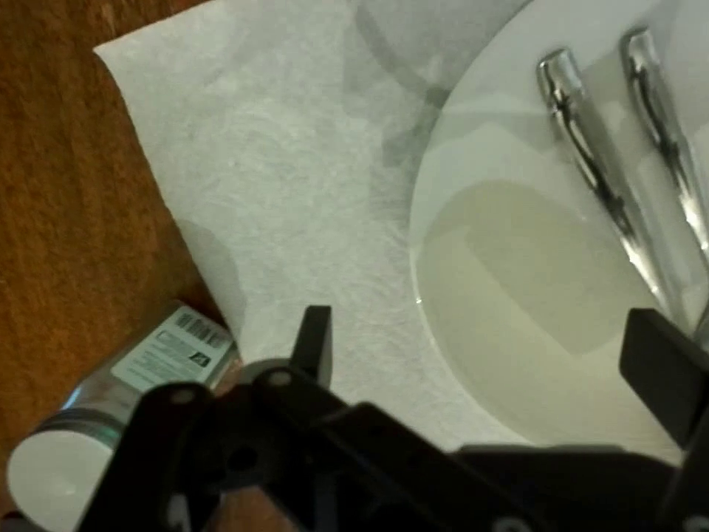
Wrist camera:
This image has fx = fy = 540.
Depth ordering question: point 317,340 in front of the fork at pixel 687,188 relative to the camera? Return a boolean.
true
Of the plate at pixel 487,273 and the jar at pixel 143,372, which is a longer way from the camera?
the plate
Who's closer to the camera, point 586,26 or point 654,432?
point 586,26
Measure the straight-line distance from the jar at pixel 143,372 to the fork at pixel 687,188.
234 millimeters
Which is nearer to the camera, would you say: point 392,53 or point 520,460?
point 520,460
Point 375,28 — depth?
227 millimeters
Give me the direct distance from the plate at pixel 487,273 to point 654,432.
109 millimeters
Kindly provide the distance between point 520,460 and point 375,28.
190 millimeters
